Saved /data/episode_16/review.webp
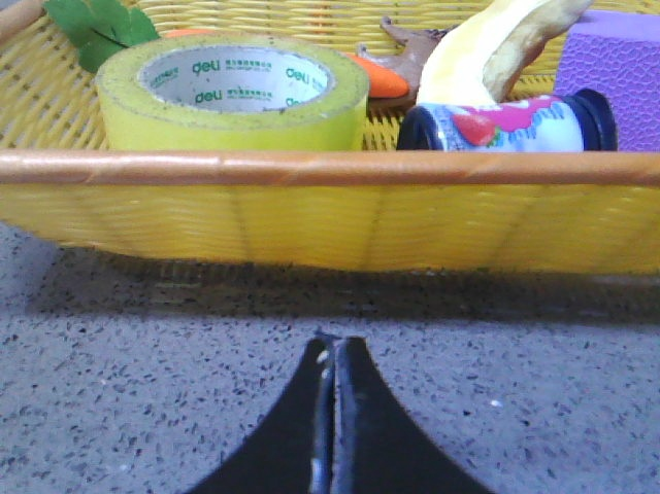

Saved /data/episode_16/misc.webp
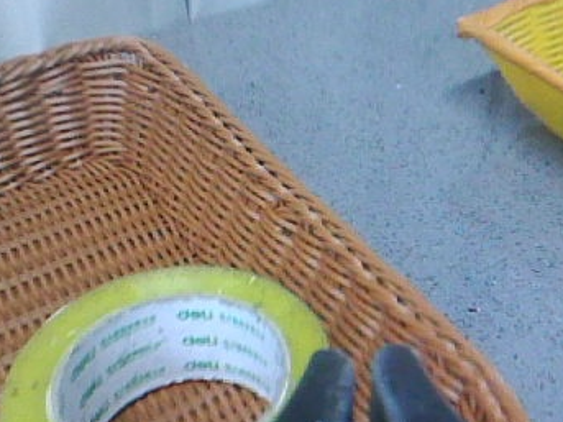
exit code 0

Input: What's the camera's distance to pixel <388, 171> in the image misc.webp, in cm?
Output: 46.9
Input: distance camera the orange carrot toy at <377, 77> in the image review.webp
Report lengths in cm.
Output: 30.2
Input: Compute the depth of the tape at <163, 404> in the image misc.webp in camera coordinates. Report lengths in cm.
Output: 33.0
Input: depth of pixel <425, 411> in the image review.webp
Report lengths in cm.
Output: 16.2
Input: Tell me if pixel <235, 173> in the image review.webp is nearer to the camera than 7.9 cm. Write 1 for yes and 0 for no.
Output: 0
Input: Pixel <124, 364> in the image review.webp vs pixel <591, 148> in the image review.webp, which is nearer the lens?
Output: pixel <124, 364> in the image review.webp
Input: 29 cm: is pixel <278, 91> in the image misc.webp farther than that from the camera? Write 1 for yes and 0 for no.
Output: 1
